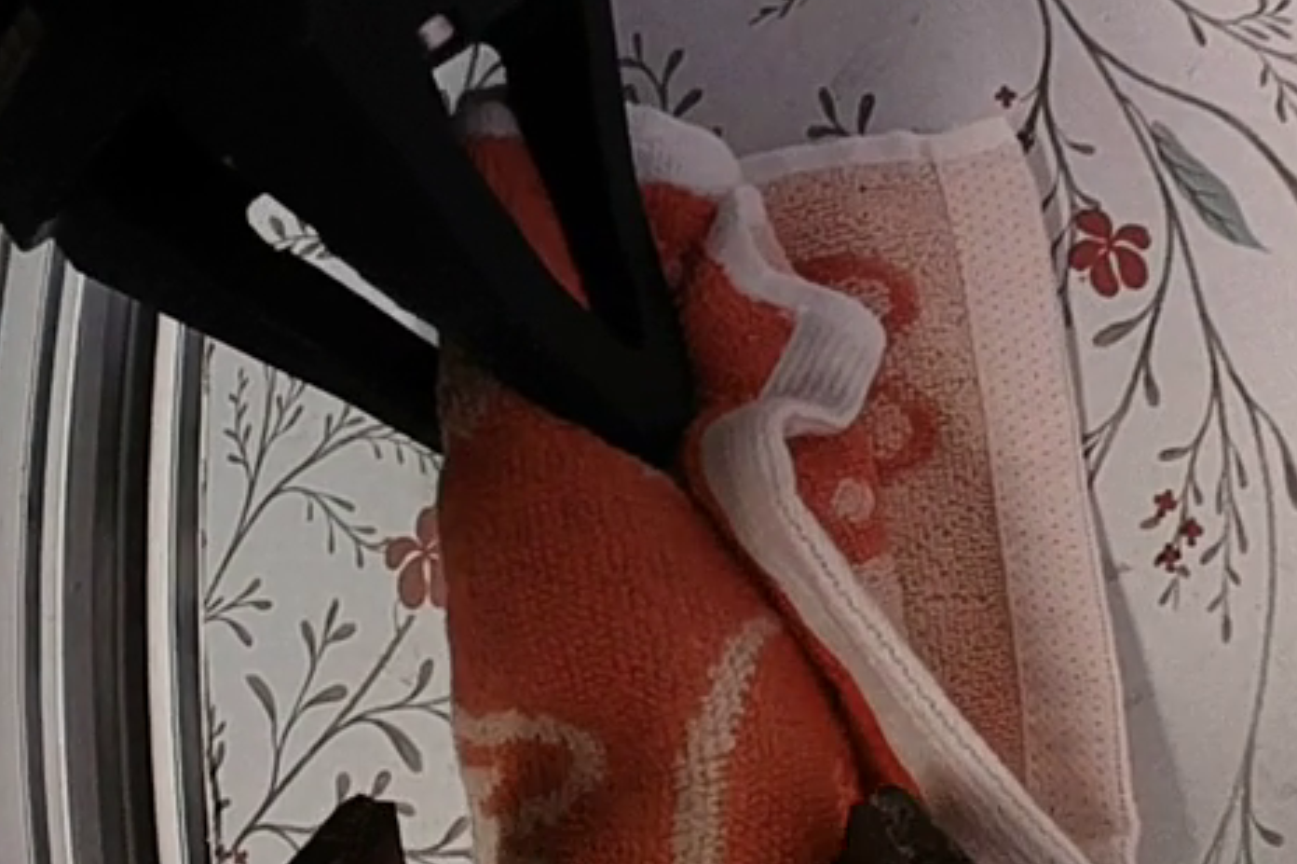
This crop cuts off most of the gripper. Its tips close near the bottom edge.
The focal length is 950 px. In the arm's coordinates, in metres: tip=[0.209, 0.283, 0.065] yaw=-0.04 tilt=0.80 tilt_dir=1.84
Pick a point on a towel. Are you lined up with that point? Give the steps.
Towel: at (820, 610)
Spot straight below the gripper: (628, 837)
Error right in the picture ~ 0.020 m
Error up in the picture ~ 0.025 m
Picture right, in the arm's axes = (cos(yaw), sin(yaw)) = (cos(-0.04), sin(-0.04)) = (0.999, -0.040)
Picture up, in the arm's axes = (-sin(yaw), cos(yaw)) = (0.040, 0.999)
Move = error right * picture right + error up * picture up = 0.020 * (0.999, -0.040) + 0.025 * (0.040, 0.999) = (0.021, 0.024) m
Goal = tip + move = (0.209, 0.283) + (0.021, 0.024) = (0.230, 0.307) m
Length of the move = sqrt(0.021**2 + 0.024**2) = 0.032 m
Lined up (within 0.02 m)? 0.032 >= 0.02, so no
